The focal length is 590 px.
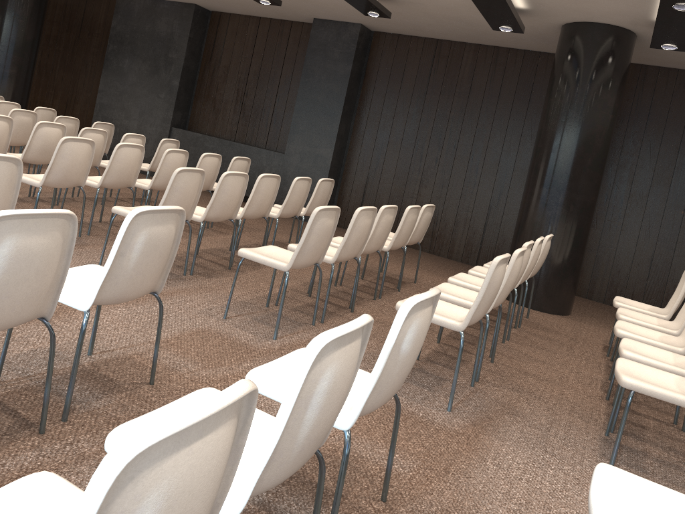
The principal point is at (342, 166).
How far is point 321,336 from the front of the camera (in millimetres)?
1346

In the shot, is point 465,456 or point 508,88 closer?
point 465,456

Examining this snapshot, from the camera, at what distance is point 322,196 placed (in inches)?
259

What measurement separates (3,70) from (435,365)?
9.78 m

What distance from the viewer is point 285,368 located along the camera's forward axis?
86.5 inches

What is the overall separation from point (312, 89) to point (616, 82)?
4515 mm

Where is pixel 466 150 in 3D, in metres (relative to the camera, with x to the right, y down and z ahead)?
(1.80, -0.23, 8.53)

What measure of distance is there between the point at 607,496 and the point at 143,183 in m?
5.35

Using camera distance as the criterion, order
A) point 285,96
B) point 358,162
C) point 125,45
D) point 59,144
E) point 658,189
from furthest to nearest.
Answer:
1. point 125,45
2. point 285,96
3. point 358,162
4. point 658,189
5. point 59,144

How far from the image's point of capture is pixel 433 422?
307 centimetres

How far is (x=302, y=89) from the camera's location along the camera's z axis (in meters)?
9.29

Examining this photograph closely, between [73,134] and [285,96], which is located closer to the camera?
[73,134]

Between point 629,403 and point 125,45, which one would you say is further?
point 125,45

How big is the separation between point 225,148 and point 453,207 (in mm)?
3933

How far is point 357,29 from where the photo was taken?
894 cm

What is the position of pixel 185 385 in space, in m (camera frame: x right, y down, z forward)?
(-0.77, 1.08, 2.88)

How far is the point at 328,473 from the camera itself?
2.39 metres

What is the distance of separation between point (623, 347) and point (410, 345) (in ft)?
7.62

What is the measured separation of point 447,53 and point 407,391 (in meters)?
6.22

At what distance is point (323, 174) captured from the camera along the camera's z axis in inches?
356

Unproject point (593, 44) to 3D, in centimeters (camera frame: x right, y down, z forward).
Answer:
(267, -130, 624)

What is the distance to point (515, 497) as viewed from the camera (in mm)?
2517

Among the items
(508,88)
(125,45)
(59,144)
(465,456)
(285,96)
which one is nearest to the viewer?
(465,456)
